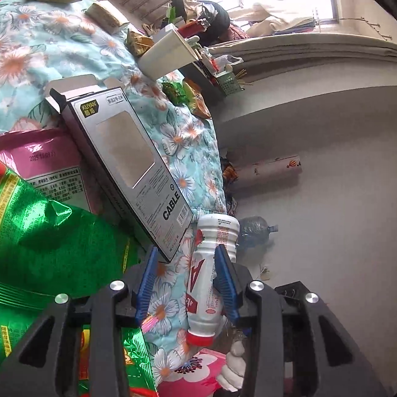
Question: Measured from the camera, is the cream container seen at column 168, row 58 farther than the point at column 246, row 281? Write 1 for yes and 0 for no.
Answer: 1

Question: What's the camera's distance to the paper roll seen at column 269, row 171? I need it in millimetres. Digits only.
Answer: 1500

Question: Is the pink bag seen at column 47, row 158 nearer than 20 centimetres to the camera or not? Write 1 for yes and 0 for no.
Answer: 1

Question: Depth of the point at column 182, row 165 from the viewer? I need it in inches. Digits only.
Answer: 11.6

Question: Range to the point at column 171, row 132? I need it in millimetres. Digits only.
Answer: 284

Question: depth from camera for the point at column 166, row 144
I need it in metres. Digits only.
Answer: 0.269

